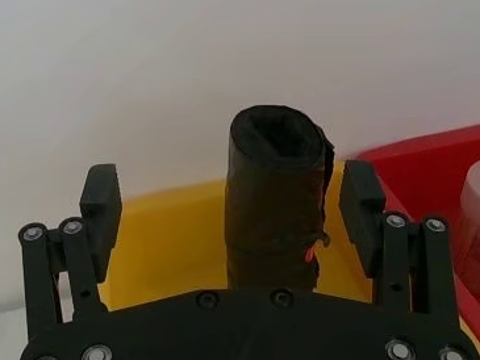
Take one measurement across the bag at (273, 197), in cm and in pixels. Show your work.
Actual size ~ 4.8 cm
Edge pixels: (225, 195), (326, 201)
Size in the image = sqrt((326 - 225)**2 + (201 - 195)**2) = 101 px
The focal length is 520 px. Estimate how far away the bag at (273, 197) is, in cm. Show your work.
Distance = focal length * actual size / size in the image = 520 * 4.8 / 101 = 24.7 cm
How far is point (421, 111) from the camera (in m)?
0.359
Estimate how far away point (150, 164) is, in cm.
33.2
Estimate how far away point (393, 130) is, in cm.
36.1
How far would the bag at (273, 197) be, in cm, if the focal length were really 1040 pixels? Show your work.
Distance = focal length * actual size / size in the image = 1040 * 4.8 / 101 = 49.4 cm
